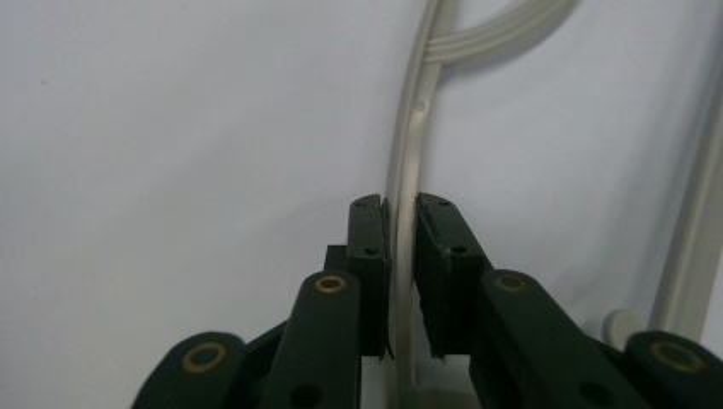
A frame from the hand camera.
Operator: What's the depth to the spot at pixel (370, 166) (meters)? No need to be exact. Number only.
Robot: 0.12
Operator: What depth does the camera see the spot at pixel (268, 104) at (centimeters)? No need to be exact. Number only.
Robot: 13
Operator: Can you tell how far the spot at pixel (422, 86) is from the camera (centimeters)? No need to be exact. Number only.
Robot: 11
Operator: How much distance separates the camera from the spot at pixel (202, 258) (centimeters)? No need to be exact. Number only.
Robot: 11
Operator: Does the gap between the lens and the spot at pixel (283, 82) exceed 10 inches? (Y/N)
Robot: N
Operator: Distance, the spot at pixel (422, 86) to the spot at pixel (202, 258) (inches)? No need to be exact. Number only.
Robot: 3
